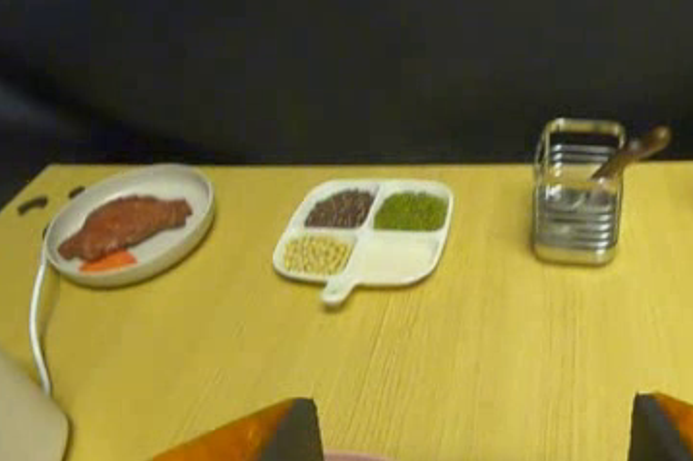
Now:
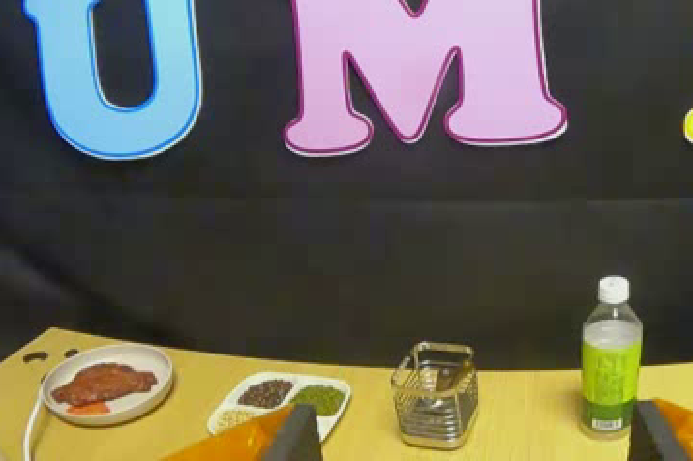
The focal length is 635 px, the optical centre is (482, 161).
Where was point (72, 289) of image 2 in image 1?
[76, 113]
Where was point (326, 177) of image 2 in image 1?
out of view
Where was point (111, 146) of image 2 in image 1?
out of view
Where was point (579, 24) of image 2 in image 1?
out of view
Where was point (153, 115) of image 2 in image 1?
out of view
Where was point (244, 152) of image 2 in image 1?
out of view
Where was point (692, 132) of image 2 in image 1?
out of view
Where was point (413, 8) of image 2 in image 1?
out of view
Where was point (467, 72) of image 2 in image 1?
out of view
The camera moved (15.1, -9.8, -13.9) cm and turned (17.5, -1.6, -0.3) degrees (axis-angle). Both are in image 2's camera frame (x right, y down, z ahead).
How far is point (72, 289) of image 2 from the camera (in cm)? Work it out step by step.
In image 1: (76, 113)
Lens distortion: too large to triangulate
Depth: about 91.7 cm
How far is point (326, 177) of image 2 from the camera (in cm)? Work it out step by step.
In image 1: out of view, so can't triangulate
Depth: about 81.9 cm
